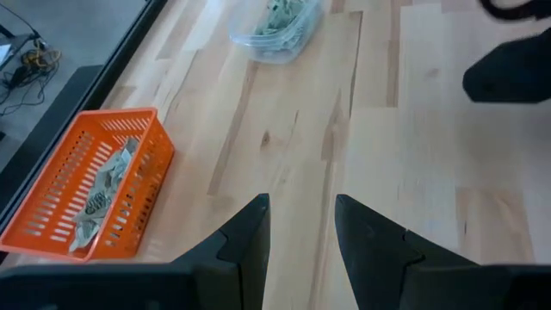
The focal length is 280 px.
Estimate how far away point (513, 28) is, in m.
0.275
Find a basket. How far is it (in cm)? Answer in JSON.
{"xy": [86, 194], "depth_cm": 30.9}
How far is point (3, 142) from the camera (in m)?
1.948
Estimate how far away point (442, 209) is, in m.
0.212
